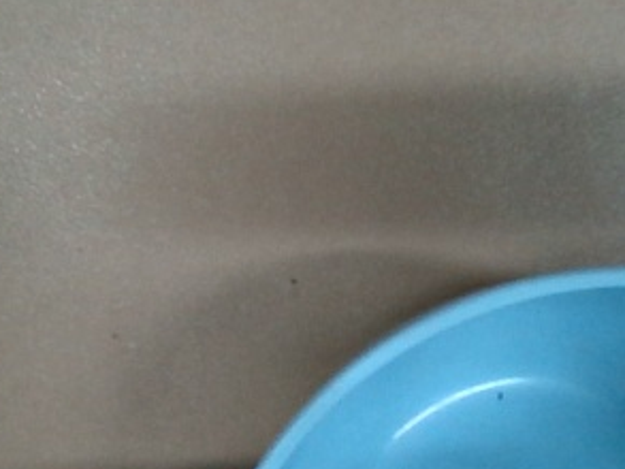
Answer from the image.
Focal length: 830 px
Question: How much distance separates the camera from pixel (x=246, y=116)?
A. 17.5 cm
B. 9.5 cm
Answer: A.

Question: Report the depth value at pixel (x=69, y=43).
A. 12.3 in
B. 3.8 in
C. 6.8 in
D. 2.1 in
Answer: C.

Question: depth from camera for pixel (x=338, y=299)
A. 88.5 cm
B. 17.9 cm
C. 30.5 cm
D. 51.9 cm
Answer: B.

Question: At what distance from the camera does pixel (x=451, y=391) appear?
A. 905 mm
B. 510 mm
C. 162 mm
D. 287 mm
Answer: C.

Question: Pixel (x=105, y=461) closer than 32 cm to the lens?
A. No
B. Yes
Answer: B.

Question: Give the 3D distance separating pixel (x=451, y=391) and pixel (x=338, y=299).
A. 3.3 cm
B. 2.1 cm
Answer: A.

